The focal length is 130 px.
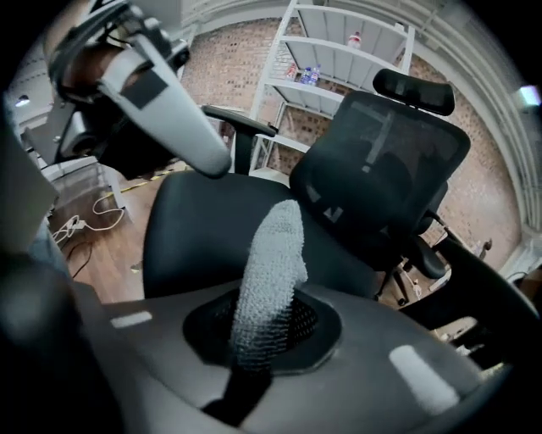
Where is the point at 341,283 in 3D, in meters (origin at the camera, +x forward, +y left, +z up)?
(0.198, -0.134, -0.127)

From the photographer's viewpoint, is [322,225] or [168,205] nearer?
[168,205]

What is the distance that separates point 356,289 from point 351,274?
0.04m

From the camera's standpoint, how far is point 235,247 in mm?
189

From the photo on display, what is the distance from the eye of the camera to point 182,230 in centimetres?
17.2

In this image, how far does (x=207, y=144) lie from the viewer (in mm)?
64

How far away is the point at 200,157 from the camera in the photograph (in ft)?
0.22

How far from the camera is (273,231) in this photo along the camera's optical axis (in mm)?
90

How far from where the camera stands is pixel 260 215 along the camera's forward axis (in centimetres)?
28.0

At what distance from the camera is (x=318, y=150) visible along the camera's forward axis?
17.10 inches

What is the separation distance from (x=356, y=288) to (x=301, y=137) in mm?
1580

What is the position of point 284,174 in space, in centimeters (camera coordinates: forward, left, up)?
(163.0, -22.0, 51.9)

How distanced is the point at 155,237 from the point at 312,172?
19.06 inches

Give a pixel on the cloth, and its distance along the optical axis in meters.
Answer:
(272, 263), 0.073 meters

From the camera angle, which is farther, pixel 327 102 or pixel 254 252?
pixel 327 102

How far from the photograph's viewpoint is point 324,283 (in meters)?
0.19

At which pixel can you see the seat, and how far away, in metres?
[196,234], 0.177 metres

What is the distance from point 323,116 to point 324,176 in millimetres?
1241

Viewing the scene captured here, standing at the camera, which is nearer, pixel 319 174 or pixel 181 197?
pixel 181 197
